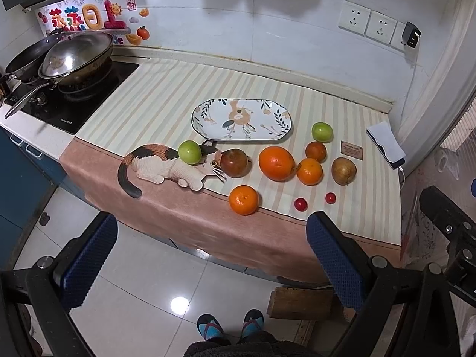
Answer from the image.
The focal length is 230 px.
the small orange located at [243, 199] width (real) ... 2.4 in
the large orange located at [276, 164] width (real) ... 3.3 in
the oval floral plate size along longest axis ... 11.0 in
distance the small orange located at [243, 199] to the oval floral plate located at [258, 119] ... 10.6 in
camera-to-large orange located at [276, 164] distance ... 19.3 in
